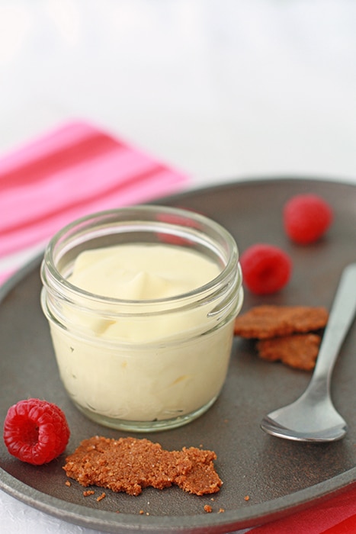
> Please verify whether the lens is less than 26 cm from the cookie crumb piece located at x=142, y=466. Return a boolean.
False
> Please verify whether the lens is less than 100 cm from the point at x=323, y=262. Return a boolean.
True
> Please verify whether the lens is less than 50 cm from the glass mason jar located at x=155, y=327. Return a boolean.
True
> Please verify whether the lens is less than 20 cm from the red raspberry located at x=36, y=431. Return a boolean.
False
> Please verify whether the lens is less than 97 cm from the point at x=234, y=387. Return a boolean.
True
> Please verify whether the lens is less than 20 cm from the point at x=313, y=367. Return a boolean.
False
